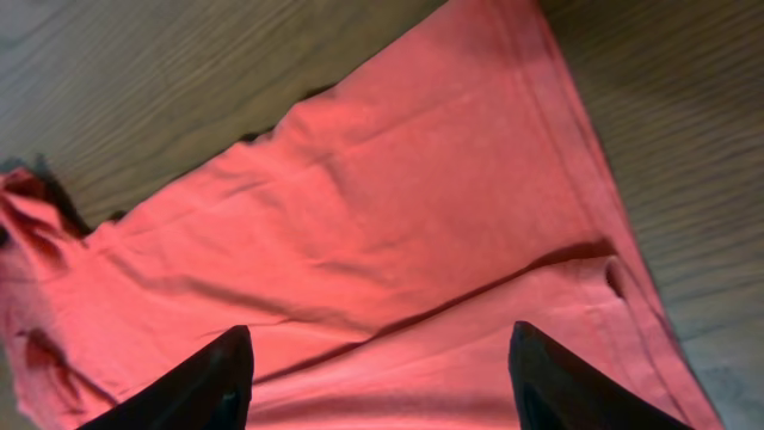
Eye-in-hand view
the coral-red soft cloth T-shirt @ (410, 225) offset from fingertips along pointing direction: 137 millimetres
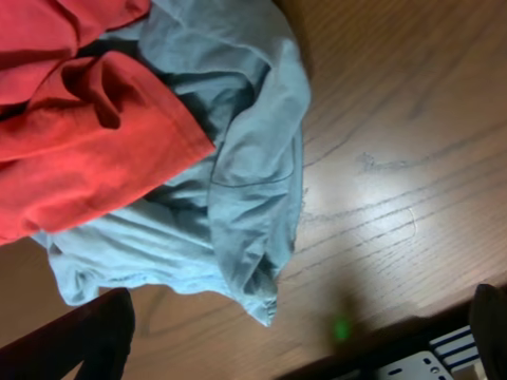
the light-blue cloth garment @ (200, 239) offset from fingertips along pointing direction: 170 millimetres
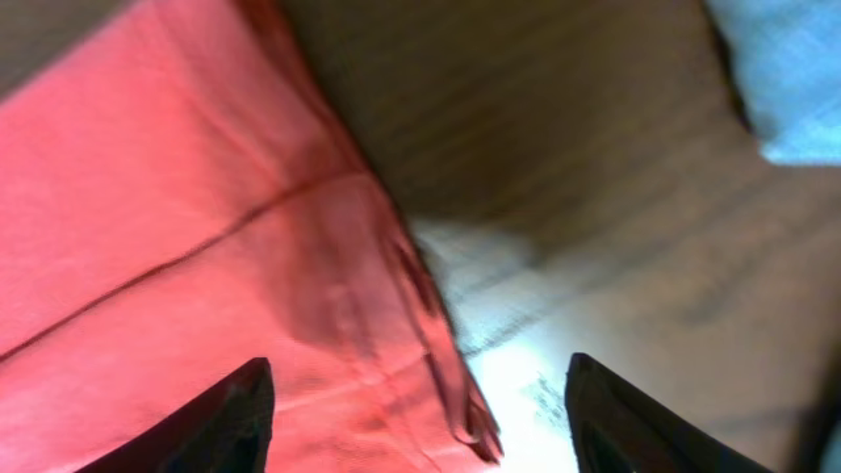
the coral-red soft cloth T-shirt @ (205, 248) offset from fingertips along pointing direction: 44 millimetres
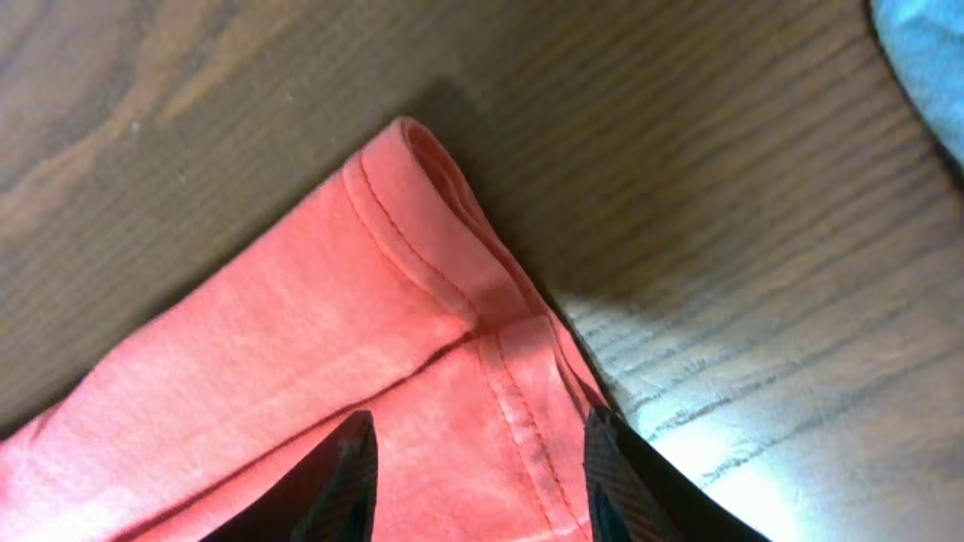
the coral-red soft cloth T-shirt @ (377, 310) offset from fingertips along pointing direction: 41 millimetres
